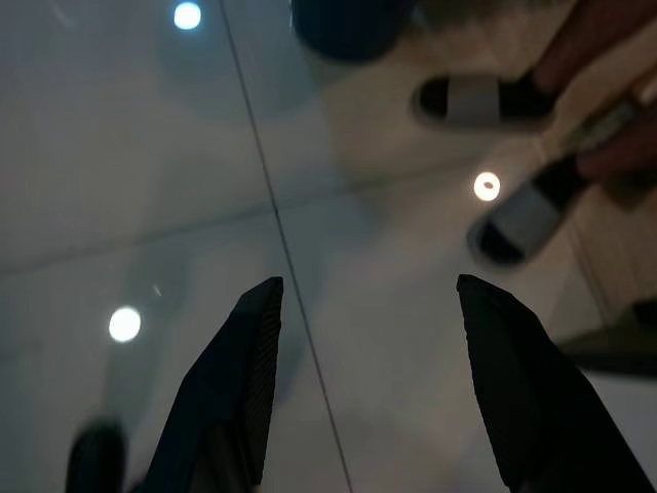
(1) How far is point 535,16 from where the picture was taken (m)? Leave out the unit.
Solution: 0.867
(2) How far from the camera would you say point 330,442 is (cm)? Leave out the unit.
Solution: 62.8
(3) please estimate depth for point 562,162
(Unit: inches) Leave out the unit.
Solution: 29.4
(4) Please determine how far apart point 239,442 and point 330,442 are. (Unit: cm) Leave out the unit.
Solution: 62.5
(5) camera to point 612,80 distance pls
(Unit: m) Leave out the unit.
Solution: 0.868
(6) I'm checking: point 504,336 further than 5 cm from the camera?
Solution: yes
